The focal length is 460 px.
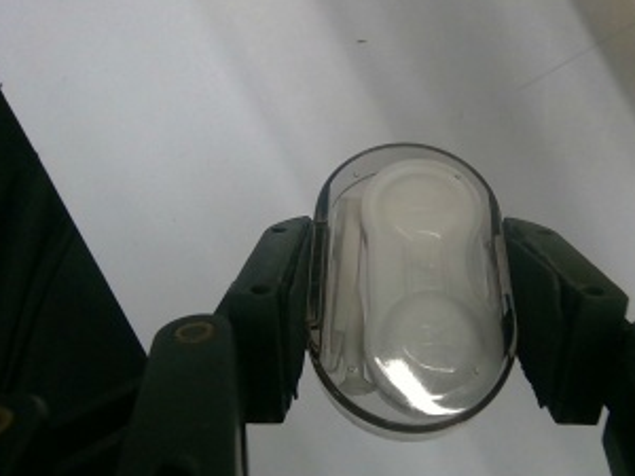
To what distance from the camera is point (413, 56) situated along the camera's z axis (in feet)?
0.686

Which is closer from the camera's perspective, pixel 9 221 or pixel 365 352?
pixel 365 352

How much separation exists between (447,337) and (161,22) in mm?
212

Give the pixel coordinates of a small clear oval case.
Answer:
[409,293]

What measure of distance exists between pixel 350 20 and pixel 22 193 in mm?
231

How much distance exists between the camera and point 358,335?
78 mm

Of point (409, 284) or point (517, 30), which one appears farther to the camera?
point (517, 30)

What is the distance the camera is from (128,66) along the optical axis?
0.225 metres

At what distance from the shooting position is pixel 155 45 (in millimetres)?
224

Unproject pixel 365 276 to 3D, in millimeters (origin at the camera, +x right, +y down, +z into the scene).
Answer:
(9, 7, 81)

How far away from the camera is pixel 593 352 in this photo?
2.59 inches

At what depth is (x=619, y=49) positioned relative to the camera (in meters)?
0.197

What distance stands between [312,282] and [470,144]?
146mm

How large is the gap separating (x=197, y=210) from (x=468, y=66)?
0.141 meters

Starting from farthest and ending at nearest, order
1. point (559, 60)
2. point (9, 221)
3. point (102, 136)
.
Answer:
point (9, 221)
point (102, 136)
point (559, 60)

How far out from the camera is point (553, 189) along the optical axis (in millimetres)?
199

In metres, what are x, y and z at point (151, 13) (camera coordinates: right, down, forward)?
(-0.076, -0.105, 0.225)

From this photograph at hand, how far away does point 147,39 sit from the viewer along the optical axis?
0.225m
